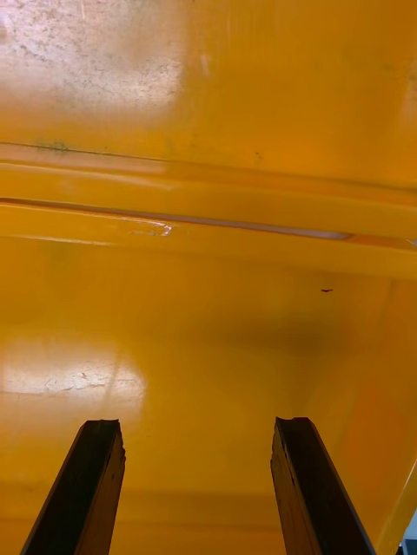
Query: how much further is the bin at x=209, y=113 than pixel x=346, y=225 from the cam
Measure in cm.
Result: 4.2
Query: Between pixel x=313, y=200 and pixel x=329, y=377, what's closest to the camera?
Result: pixel x=313, y=200
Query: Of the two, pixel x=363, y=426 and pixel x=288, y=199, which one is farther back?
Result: pixel x=363, y=426
